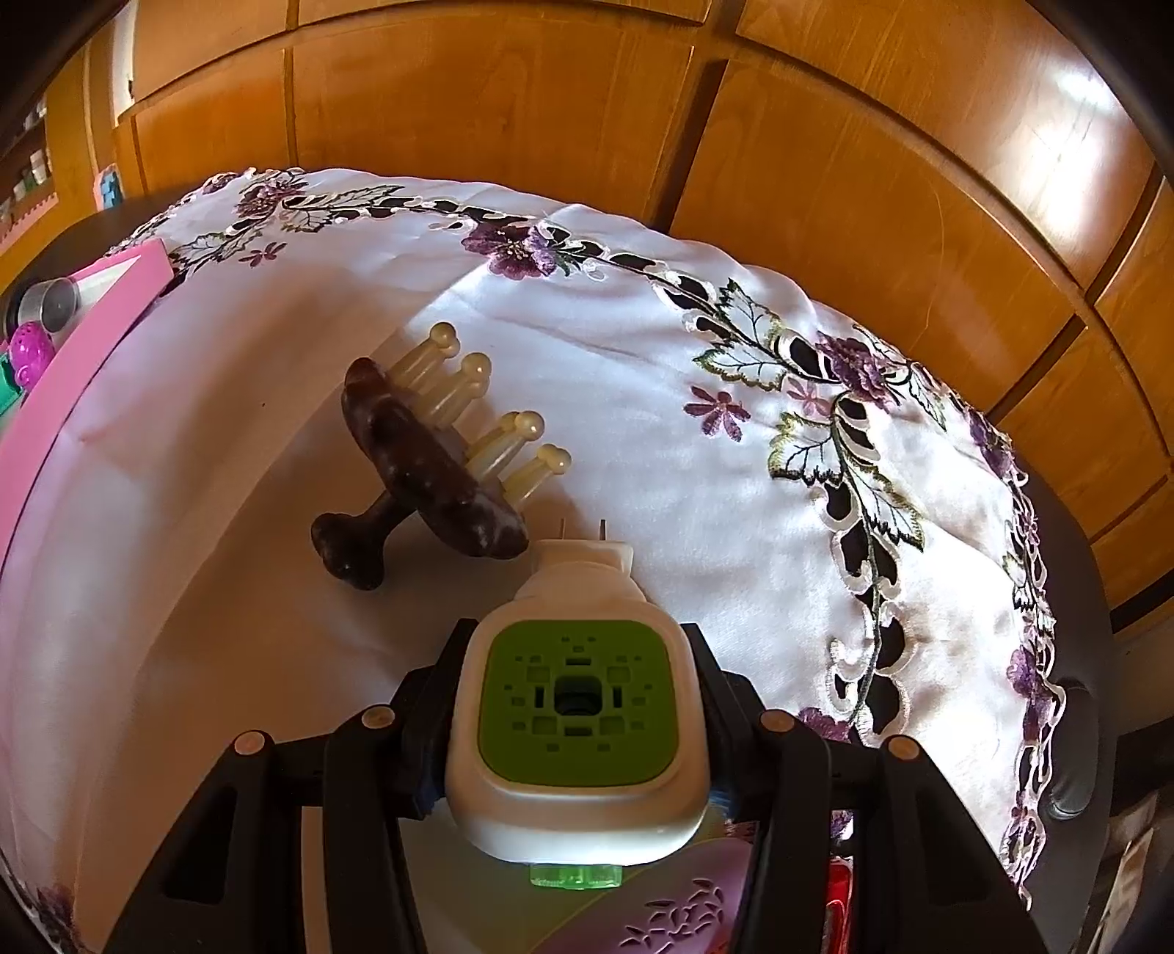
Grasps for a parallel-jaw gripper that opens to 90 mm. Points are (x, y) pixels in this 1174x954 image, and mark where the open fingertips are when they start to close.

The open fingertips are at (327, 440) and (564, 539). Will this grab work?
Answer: Yes

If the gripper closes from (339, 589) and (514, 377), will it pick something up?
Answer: Yes

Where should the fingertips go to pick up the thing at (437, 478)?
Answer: [[367, 564], [511, 401]]

